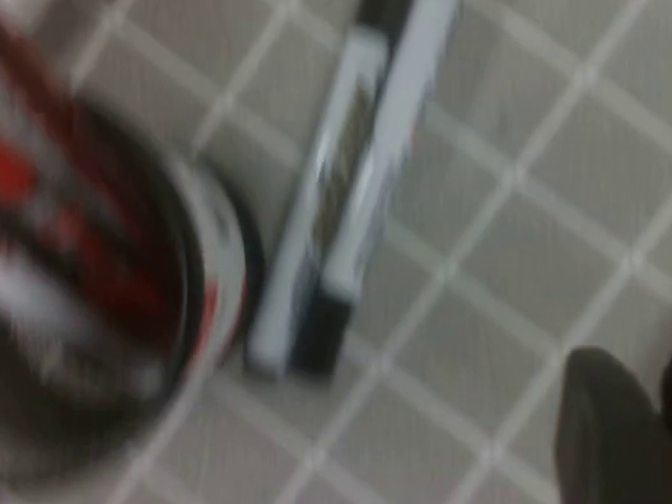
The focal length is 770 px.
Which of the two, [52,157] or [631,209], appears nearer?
[52,157]

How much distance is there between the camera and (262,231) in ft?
0.904

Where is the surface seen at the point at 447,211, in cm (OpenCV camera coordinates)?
(3.9, -1.4, 27.0)

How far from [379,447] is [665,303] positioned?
0.110m

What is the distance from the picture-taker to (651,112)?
0.261 metres

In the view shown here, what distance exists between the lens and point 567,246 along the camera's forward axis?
265 millimetres

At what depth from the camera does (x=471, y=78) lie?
0.877ft

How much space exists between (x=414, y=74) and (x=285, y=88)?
0.046m

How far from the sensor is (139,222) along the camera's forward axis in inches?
7.84

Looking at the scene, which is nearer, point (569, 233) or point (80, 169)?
point (80, 169)

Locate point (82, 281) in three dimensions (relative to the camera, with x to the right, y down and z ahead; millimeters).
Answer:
(-67, 8, 204)

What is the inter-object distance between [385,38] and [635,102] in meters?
0.088

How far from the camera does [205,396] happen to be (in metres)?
0.280

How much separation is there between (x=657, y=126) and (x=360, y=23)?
0.106 m

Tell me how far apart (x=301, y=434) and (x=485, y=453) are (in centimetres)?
6.5

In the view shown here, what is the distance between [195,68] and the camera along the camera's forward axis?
0.277 metres

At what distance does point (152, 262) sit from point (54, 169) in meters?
0.034

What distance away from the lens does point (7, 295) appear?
0.193 meters

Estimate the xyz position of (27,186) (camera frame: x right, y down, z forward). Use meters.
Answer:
(-0.074, -0.016, 0.187)

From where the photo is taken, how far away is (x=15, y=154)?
186 mm
